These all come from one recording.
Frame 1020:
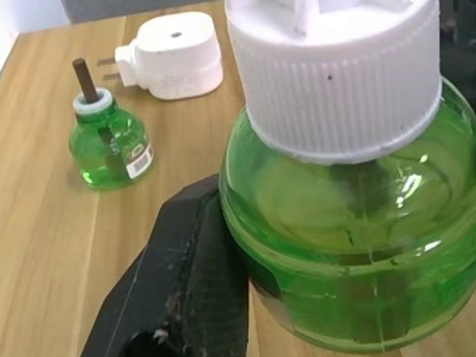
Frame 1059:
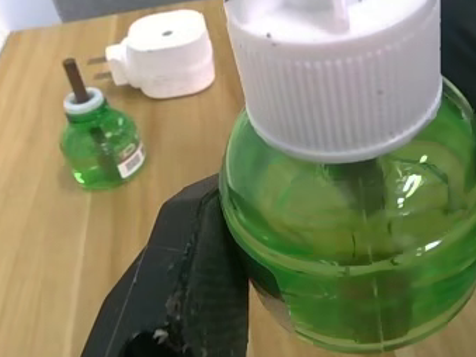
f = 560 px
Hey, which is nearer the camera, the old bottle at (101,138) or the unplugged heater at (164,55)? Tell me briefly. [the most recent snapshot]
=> The old bottle is nearer.
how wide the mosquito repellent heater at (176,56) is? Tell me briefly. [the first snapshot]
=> Something like 75 mm.
